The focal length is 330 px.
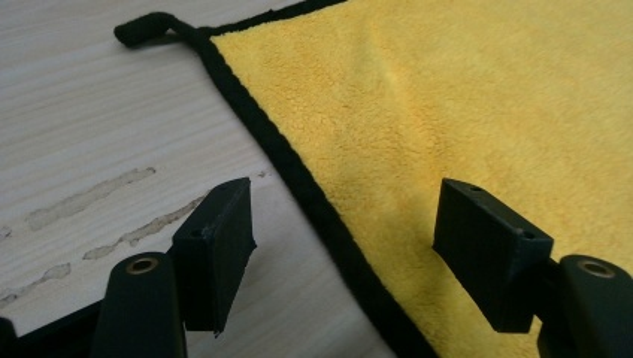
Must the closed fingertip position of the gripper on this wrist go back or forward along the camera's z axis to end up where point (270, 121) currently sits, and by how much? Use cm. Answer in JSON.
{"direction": "forward", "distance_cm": 3.3}

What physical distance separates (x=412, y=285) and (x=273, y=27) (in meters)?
0.153

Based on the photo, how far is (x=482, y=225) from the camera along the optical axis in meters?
0.079

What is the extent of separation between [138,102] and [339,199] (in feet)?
0.342

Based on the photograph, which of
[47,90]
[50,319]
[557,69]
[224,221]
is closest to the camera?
[224,221]

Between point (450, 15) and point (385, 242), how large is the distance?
156mm

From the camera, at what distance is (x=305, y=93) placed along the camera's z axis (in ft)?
0.514

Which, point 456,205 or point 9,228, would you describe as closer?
point 456,205

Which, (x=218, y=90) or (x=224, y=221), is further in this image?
(x=218, y=90)

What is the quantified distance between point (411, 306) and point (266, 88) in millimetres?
114

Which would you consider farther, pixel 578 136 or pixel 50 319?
pixel 578 136

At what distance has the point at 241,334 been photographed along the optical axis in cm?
10.2

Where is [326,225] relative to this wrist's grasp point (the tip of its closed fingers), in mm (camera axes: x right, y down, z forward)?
(-6, 10, 8)

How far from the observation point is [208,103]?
15.1 cm

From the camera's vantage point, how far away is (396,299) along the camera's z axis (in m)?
0.110

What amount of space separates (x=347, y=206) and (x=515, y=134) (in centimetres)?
8.9

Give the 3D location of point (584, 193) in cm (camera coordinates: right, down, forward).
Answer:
(11.2, 0.6, 13.4)

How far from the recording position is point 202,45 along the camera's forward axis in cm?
16.9

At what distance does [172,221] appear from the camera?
4.72 inches

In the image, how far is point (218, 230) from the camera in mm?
71

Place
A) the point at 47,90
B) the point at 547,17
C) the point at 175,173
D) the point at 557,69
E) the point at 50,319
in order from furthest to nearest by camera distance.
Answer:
the point at 547,17, the point at 557,69, the point at 47,90, the point at 175,173, the point at 50,319

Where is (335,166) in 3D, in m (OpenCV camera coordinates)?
(0.008, -0.005, 0.136)

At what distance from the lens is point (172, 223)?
120 millimetres

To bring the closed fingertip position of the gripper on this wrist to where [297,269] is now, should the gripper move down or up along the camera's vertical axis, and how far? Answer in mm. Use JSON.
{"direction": "down", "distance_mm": 24}

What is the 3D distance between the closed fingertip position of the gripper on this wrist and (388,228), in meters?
0.023

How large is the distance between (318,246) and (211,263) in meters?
0.055

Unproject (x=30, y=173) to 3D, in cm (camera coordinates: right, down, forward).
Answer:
(-11.4, -0.2, 12.8)
